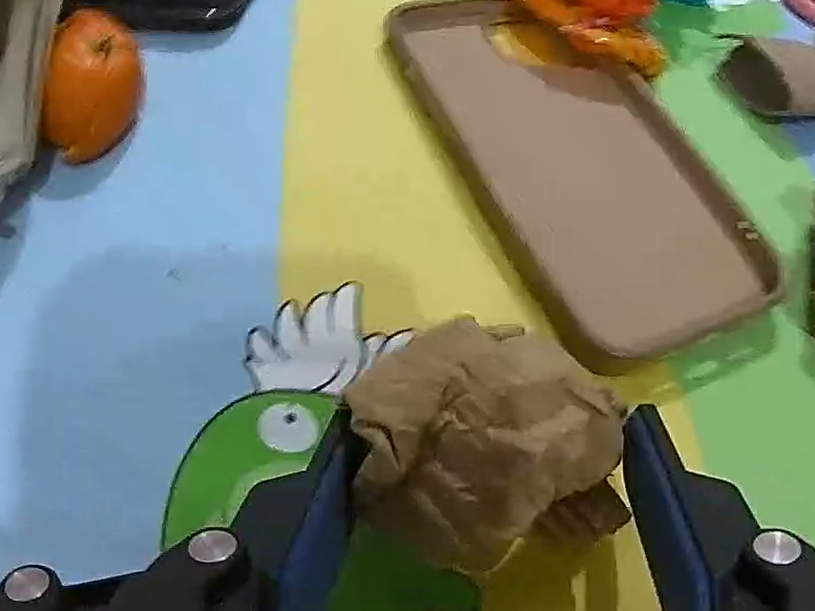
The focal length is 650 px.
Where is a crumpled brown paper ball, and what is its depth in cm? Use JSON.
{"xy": [482, 438], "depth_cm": 9.8}
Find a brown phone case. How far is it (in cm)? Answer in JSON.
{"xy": [577, 165], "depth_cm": 19.3}
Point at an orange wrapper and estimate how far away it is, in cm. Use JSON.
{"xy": [577, 2], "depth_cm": 22.9}
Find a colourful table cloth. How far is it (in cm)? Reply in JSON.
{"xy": [93, 354], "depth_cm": 12.4}
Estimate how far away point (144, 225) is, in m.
0.15
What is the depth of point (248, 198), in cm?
16.0
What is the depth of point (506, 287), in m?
0.16
